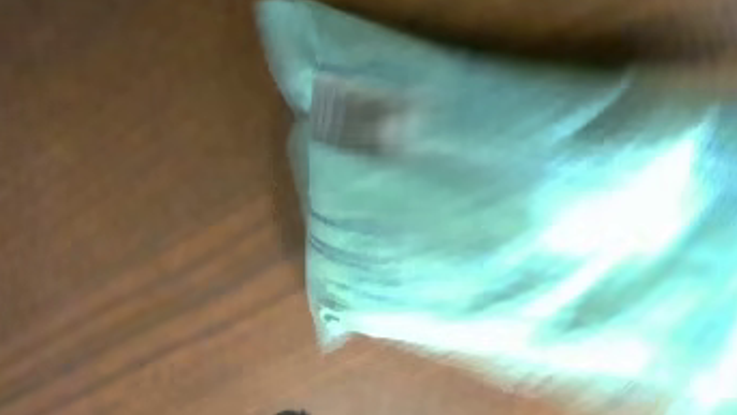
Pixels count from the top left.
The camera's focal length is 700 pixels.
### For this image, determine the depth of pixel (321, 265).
Around 19.4 centimetres.

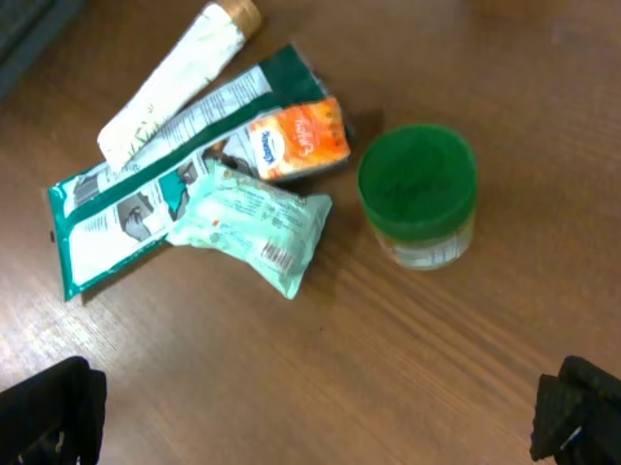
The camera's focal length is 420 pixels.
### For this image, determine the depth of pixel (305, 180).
Around 36.0 centimetres.

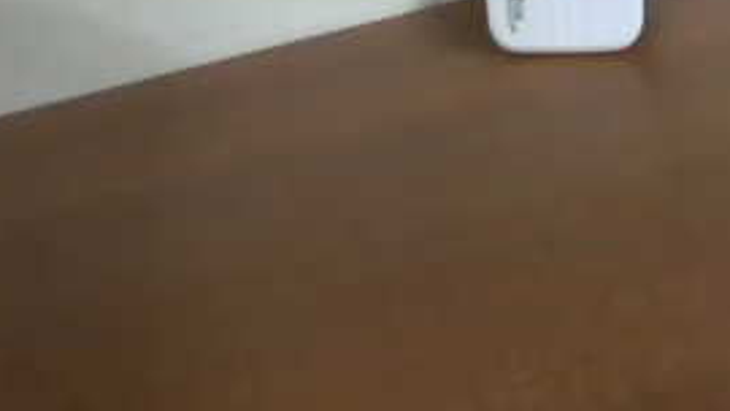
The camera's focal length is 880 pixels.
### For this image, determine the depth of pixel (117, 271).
Around 43.5 centimetres.

